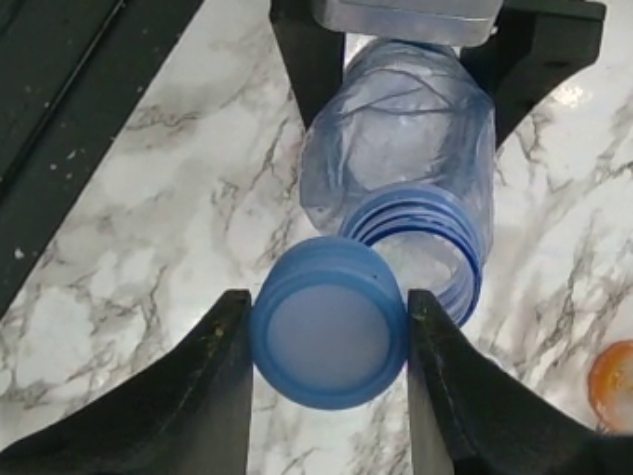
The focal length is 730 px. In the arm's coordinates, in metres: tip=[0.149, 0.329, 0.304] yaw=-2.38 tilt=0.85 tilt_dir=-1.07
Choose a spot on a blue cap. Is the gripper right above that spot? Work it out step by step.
Blue cap: at (330, 312)
Spot straight below the gripper: (332, 309)
Error right in the image ~ -0.003 m
Error up in the image ~ 0.001 m
Image right, in the arm's axes = (cos(yaw), sin(yaw)) = (cos(-2.38), sin(-2.38)) = (-0.724, -0.690)
Image up, in the arm's axes = (-sin(yaw), cos(yaw)) = (0.690, -0.724)
Move = error right * image right + error up * image up = -0.003 * (-0.724, -0.690) + 0.001 * (0.690, -0.724) = (0.003, 0.001) m
New position = tip + move = (0.149, 0.329) + (0.003, 0.001) = (0.152, 0.330) m
Distance to move = sqrt(0.003**2 + 0.001**2) = 0.003 m
Lined up (within 0.02 m)? 0.003 < 0.02, so yes
